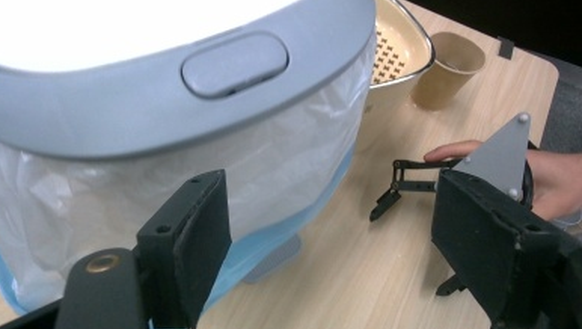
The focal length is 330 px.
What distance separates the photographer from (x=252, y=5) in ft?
0.477

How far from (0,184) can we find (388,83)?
0.881ft

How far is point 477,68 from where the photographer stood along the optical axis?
0.389m

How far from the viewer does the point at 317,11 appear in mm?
145

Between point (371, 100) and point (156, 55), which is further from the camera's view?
point (371, 100)

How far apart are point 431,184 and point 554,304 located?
27.0 centimetres

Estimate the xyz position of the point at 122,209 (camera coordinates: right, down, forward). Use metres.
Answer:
(-0.067, 0.018, 0.132)

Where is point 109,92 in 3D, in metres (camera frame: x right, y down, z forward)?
(-0.064, -0.025, 0.117)

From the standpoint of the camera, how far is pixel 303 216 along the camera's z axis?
187 millimetres

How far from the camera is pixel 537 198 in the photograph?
11.24 inches

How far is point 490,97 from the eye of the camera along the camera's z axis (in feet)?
1.519

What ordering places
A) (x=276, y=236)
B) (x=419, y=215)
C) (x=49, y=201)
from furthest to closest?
(x=419, y=215), (x=276, y=236), (x=49, y=201)

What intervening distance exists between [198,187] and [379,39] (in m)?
0.329

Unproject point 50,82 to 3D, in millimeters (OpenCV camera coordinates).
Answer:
(-84, -29, 117)

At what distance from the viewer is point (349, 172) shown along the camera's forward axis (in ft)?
1.285

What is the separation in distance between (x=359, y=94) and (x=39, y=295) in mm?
178

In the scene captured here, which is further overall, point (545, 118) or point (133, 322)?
point (545, 118)

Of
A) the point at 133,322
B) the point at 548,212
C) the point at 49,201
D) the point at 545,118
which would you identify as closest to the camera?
the point at 133,322

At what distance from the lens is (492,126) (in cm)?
43.8

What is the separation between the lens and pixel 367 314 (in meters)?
0.314

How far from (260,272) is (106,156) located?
216mm

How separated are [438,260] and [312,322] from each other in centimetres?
14.9

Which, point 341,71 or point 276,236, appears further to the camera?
point 276,236
